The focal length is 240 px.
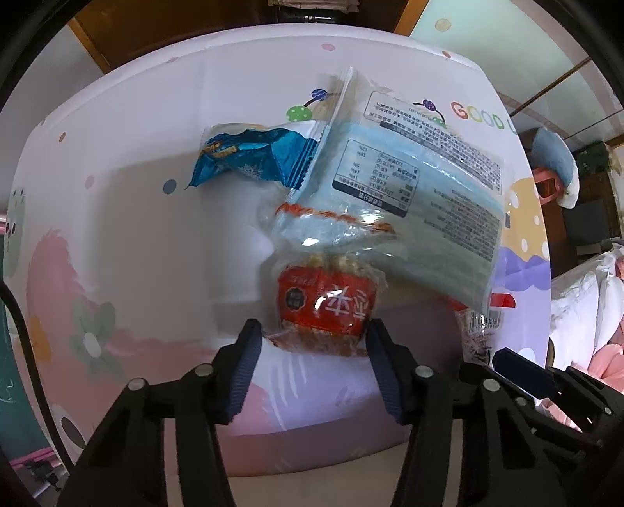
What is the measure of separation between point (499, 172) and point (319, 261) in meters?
0.154

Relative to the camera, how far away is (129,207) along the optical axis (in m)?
0.127

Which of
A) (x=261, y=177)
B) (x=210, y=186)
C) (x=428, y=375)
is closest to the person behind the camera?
(x=428, y=375)

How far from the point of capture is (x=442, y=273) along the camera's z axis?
0.118 meters

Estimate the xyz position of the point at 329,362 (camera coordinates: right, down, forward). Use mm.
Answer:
(11, 58, 134)

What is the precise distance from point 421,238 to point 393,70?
164mm

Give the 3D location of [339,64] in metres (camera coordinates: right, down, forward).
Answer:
(0.024, -0.165, 0.146)

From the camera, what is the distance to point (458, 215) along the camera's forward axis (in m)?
0.118

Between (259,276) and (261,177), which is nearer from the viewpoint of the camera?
(261,177)

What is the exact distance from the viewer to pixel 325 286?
0.105 meters

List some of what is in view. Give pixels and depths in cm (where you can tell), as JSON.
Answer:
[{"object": "colourful cloth", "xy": [137, 234], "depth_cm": 12.7}, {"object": "red pack", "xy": [326, 304], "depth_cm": 10.4}, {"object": "green board", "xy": [8, 371]}, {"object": "blue pack", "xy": [250, 156], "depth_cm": 10.6}]

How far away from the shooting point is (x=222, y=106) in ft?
0.447

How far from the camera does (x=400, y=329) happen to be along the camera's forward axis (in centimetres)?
13.7

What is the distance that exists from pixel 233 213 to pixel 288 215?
41 mm

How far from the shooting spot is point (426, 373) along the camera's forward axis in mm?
72

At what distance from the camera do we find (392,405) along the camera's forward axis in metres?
0.072

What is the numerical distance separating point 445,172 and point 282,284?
112mm
